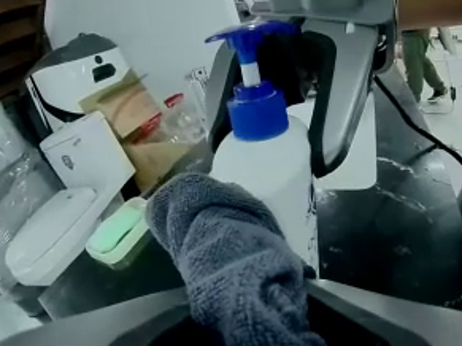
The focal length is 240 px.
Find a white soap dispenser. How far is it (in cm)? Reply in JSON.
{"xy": [264, 156], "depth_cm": 10.7}
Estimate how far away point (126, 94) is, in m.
1.061
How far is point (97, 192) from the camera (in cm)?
86.3
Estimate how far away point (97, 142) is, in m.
0.865
